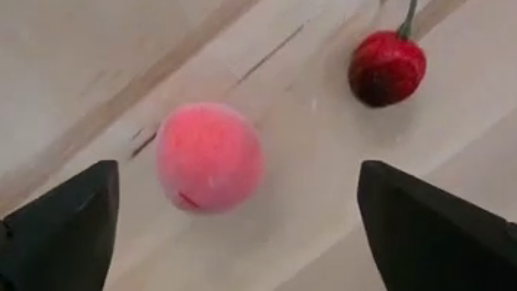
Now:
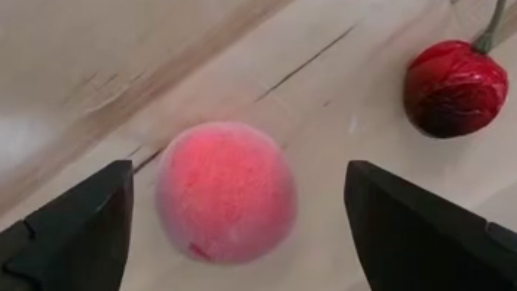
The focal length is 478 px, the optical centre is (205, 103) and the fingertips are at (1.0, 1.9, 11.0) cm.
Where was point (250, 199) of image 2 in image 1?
[228, 166]
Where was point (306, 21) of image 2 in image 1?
[267, 21]
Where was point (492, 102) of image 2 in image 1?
[412, 73]
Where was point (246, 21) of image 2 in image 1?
[219, 24]
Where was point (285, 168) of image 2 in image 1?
[256, 140]
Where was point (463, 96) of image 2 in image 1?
[389, 70]
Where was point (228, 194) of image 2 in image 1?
[211, 162]
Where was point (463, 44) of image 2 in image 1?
[390, 33]
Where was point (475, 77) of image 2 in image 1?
[396, 54]
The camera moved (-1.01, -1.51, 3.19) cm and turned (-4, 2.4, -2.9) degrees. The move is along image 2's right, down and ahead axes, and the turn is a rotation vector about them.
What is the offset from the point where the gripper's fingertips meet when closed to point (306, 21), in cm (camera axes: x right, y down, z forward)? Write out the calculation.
Same point in image 1: (267, 21)
Lens distortion: small
Without the rotation = (267, 21) rotated by (4, -2.4, 2.9) degrees = (252, -11)
Disparity in x = 252 - 306 = -54 px
Pixels from centre = 252 - 205 = 47 px
Depth = (focal length * move right - pixels from centre * move ahead) / disparity = (478 * (-1.01) - 47 * 3.19) / (-54) = (-482.78 - 149.93) / (-54) = -632.71 / (-54) = 11.7 cm
Right of the camera = (x - centre x) * depth / focal length = (306 - 205) * 11.7 / 478 = 2.5 cm
Down from the camera = (y - centre y) * depth / focal length = (21 - 103) * 11.7 / 478 = -2.0 cm
From the fingertips = (right, down, depth) - fingertips = (2.5, -2.0, 11.7) - (1.0, 1.9, 11.0) = (1.5, -3.9, 0.7) cm
Is that point where the fingertips would close? no
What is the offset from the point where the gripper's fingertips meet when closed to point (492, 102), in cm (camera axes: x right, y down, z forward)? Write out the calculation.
Same point in image 1: (412, 73)
Lens distortion: small
Without the rotation = (412, 73) rotated by (4, -2.4, 2.9) degrees = (392, 50)
Disparity in x = 392 - 492 = -100 px
Pixels from centre = 392 - 205 = 187 px
Depth = (focal length * move right - pixels from centre * move ahead) / disparity = (478 * (-1.01) - 187 * 3.19) / (-100) = (-482.78 - 596.53) / (-100) = -1079.31 / (-100) = 10.8 cm
Right of the camera = (x - centre x) * depth / focal length = (492 - 205) * 10.8 / 478 = 6.5 cm
Down from the camera = (y - centre y) * depth / focal length = (102 - 103) * 10.8 / 478 = 0.0 cm
From the fingertips = (right, down, depth) - fingertips = (6.5, 0.0, 10.8) - (1.0, 1.9, 11.0) = (5.5, -1.9, -0.2) cm
Is that point where the fingertips would close? no
